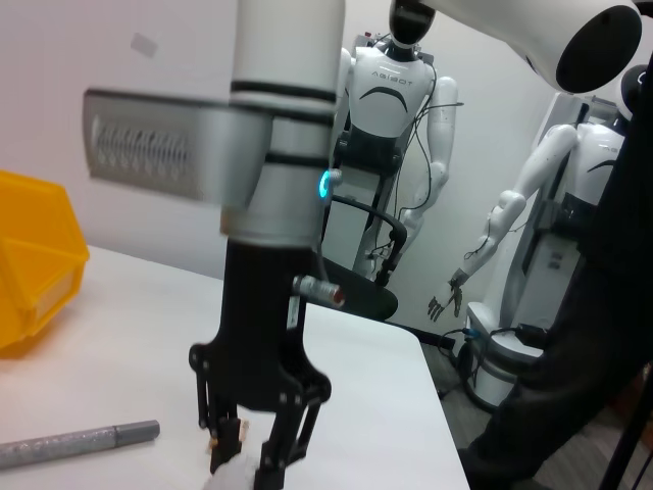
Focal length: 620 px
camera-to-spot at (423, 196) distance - 2.3 m
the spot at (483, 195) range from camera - 2.8 m
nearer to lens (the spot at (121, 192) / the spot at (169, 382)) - The spot at (169, 382)
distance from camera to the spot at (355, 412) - 0.6 m
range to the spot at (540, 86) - 2.7 m
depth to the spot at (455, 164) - 2.8 m
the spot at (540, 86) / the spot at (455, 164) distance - 0.5 m
